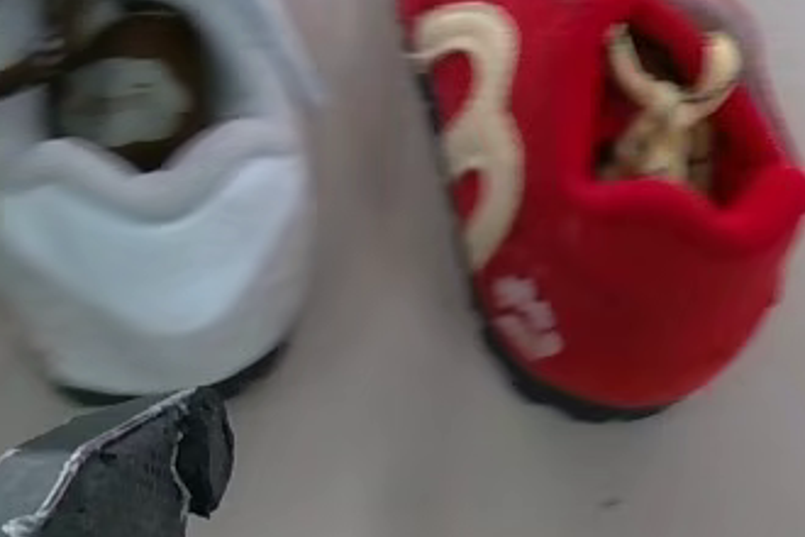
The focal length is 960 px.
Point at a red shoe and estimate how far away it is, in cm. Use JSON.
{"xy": [633, 198], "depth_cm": 17.2}
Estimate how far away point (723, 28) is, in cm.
20.0
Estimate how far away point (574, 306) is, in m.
0.187
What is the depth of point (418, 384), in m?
0.192
